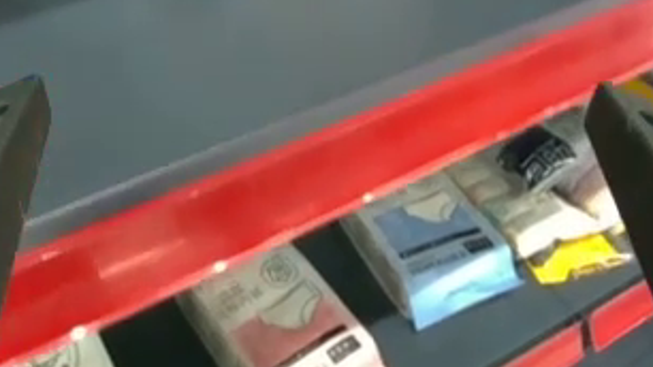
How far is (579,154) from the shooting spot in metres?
0.746

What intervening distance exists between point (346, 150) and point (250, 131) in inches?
1.76

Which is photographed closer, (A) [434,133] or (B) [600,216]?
(A) [434,133]

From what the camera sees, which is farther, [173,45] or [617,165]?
[173,45]

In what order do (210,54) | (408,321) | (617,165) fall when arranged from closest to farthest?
(617,165) → (210,54) → (408,321)

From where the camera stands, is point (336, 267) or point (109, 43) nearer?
point (109, 43)

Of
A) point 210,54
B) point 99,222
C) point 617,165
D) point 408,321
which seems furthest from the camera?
point 408,321

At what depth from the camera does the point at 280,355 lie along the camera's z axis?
63.2 centimetres

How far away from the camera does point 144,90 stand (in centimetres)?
30.5

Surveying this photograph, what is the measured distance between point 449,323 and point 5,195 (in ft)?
2.081

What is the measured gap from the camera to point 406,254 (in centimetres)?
69.9

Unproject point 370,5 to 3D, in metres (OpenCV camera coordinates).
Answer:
(0.021, -0.089, 0.351)

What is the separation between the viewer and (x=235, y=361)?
2.082ft

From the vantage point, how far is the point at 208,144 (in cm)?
28.1

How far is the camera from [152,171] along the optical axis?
0.890ft

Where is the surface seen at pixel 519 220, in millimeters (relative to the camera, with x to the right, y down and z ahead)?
(192, 36, 736)

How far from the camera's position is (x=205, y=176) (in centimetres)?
28.0

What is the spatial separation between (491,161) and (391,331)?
22.8 cm

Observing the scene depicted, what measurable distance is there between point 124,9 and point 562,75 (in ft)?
0.727

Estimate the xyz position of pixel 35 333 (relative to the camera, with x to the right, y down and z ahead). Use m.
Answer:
(-0.110, 0.057, 0.263)

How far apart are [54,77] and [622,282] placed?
621 mm

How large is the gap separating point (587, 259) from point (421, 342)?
202 millimetres

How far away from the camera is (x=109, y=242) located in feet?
0.877
